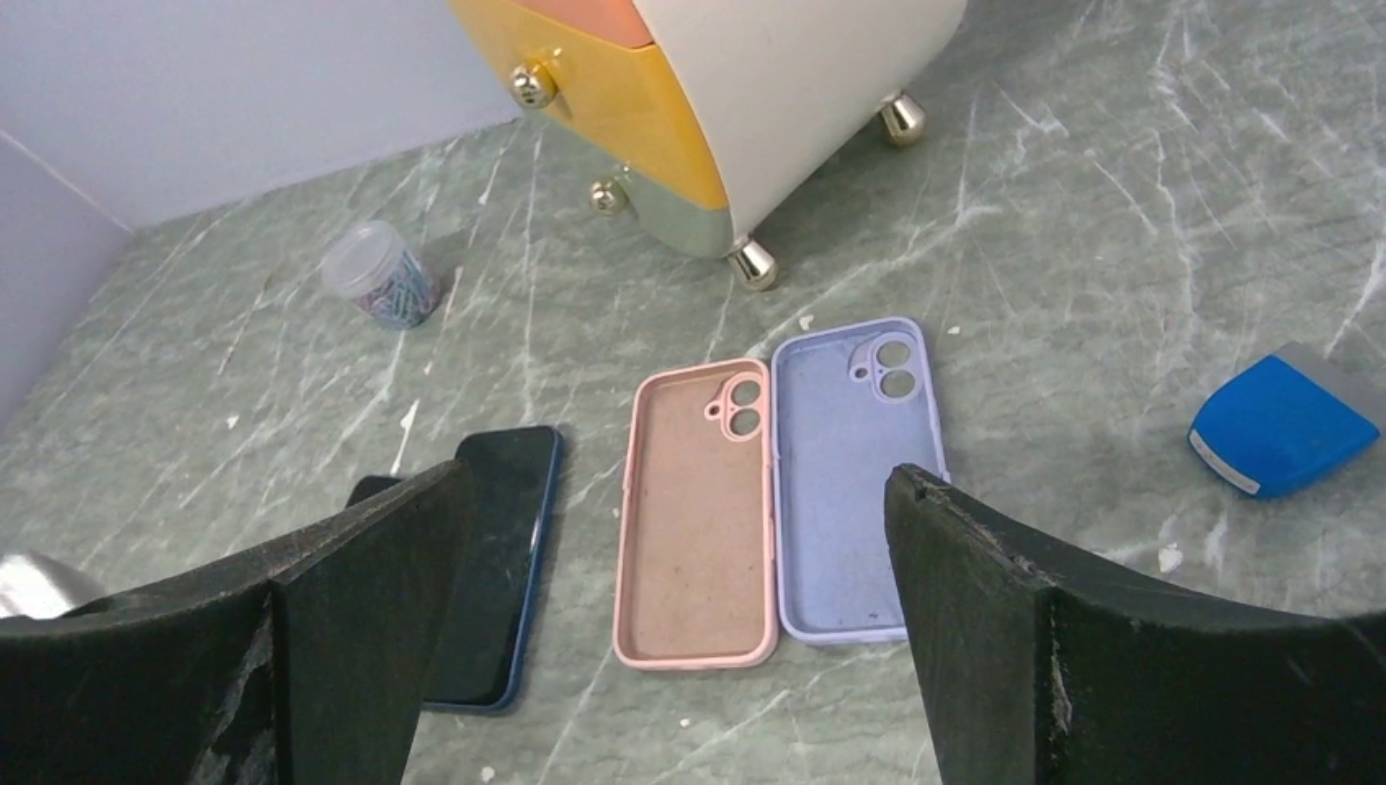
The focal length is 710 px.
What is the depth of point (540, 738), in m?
0.319
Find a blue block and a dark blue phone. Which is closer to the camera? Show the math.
Blue block: at (1282, 426), depth ≈ 25.5 cm
Dark blue phone: at (492, 558), depth ≈ 36.7 cm
Depths: 25.5 < 36.7
Closer to the camera: blue block
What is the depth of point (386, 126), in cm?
62.6
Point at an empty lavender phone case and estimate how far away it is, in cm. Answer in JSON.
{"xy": [855, 475], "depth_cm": 32.4}
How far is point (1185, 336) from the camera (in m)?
0.304
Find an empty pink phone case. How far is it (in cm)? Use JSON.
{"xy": [693, 515], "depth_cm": 34.4}
